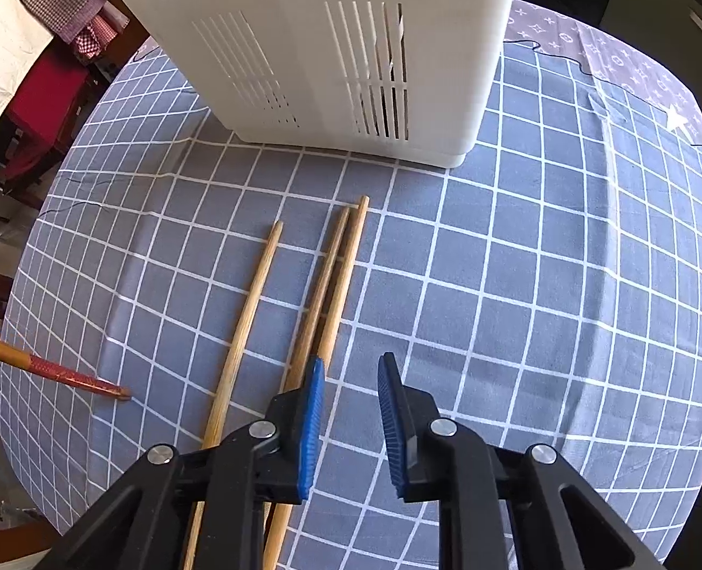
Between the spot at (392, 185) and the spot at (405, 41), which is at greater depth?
the spot at (392, 185)

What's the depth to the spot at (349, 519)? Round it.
13 cm

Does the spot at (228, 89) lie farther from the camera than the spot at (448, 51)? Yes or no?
yes

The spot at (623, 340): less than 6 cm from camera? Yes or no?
no

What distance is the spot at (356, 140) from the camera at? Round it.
15 cm

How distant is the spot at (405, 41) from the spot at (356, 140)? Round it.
7 cm

